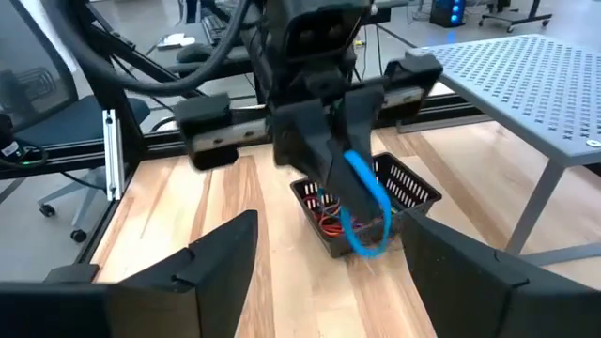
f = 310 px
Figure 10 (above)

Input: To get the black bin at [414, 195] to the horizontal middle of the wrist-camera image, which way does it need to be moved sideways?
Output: left
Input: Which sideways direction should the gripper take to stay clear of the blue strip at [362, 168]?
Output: left
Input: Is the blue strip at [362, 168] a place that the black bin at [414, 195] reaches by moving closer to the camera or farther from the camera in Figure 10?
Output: closer
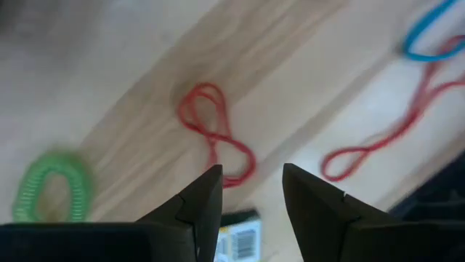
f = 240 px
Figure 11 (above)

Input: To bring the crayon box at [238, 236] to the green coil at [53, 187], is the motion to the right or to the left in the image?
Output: left
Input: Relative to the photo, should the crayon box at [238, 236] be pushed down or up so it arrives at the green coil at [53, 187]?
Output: up
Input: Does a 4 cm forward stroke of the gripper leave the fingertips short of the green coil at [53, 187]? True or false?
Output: false
